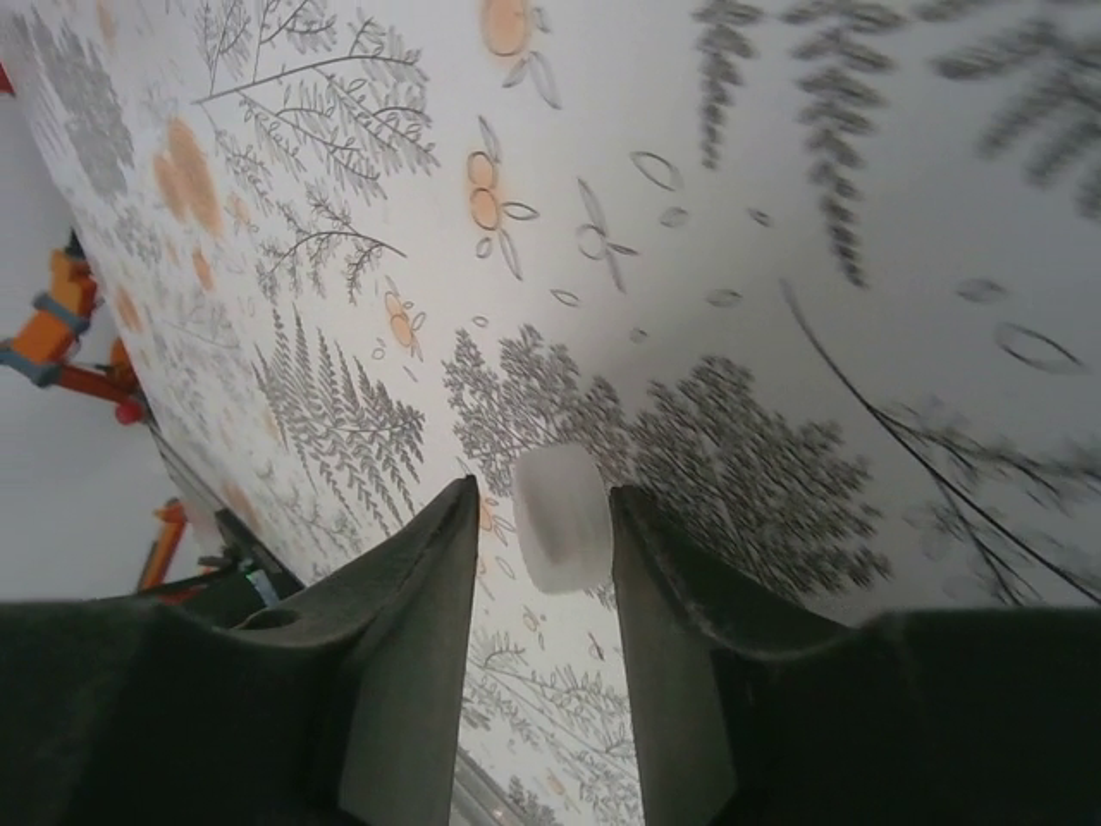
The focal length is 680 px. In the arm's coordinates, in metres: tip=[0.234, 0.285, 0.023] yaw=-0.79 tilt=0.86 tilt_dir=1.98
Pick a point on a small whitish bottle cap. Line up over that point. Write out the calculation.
Small whitish bottle cap: at (559, 499)
Spot straight below the gripper: (547, 496)
Error right in the image ≈ 0.003 m
Error up in the image ≈ 0.000 m
Image right, in the arm's axes = (cos(yaw), sin(yaw)) = (cos(-0.79), sin(-0.79)) = (0.704, -0.710)
Image up, in the arm's axes = (-sin(yaw), cos(yaw)) = (0.710, 0.704)
Move = error right × image right + error up × image up = 0.003 × (0.704, -0.710) + 0.000 × (0.710, 0.704) = (0.002, -0.002) m
New position = tip + move = (0.234, 0.285) + (0.002, -0.002) = (0.236, 0.283) m
Distance to move = √(0.002² + (-0.002)²) = 0.003 m
Lined up before moving (within 0.02 m)? 0.003 < 0.02, so yes
